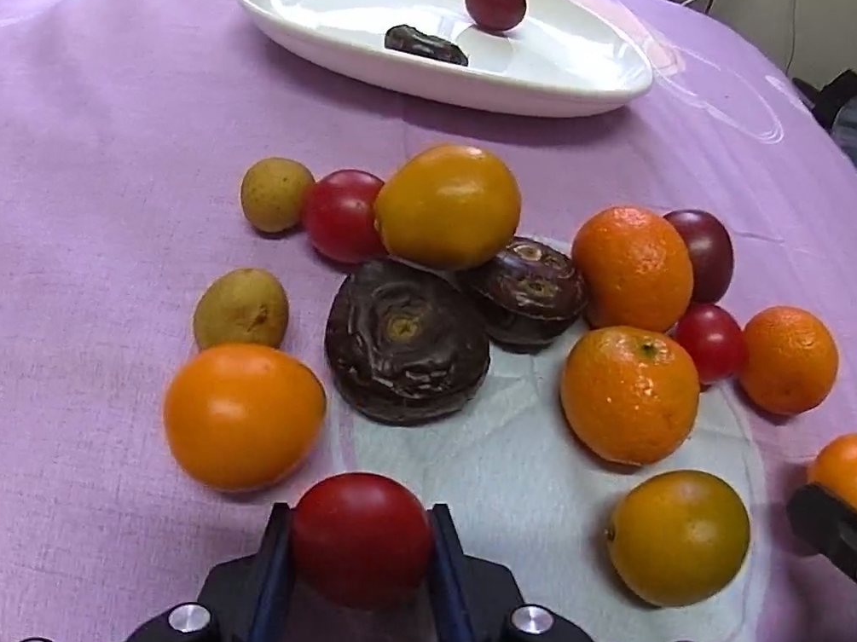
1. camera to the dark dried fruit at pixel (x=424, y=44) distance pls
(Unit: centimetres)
Roughly 20.5 cm.
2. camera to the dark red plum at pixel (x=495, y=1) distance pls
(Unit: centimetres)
Roughly 25.9 cm.
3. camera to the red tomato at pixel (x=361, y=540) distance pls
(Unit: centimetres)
Roughly 10.2 cm.
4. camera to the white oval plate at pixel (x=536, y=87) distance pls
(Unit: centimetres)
Roughly 18.5 cm.
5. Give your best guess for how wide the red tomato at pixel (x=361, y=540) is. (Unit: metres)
Roughly 0.029 m.
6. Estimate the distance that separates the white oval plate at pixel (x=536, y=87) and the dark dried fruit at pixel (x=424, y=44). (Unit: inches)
Roughly 2.3 in.
